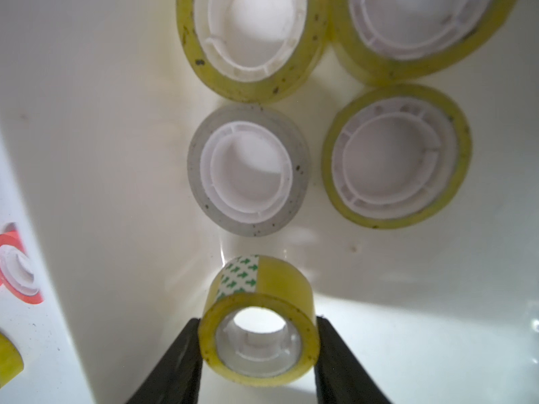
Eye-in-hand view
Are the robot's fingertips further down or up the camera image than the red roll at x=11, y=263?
The robot's fingertips are further down in the camera image.
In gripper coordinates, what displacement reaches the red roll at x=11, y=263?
The hand-frame displacement from the fingertips to the red roll at x=11, y=263 is 18.6 centimeters to the left, 2.9 centimeters down and 6.9 centimeters forward.
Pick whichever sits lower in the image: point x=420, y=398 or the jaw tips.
Point x=420, y=398 is lower in the image.
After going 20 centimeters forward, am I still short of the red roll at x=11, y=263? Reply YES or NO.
NO
